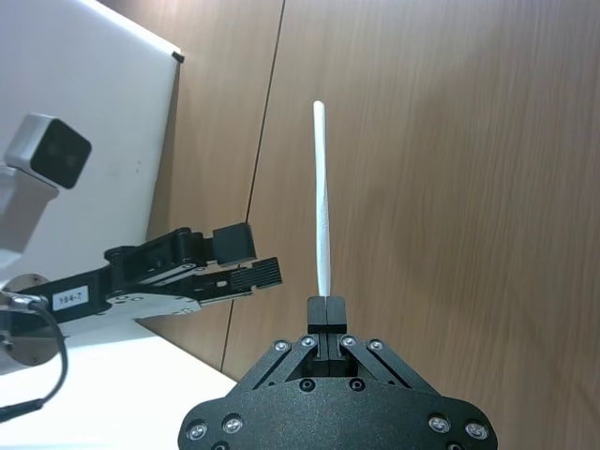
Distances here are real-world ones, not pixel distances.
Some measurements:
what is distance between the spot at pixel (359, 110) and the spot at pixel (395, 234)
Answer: approximately 208 millimeters
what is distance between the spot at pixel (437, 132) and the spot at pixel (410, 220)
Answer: approximately 123 millimeters
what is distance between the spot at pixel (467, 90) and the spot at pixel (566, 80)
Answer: approximately 106 millimeters
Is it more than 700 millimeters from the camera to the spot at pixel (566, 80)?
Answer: no
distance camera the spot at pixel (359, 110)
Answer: approximately 581 millimeters
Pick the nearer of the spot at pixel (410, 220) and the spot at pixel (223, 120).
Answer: the spot at pixel (410, 220)
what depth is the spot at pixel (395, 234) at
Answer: approximately 517 millimeters
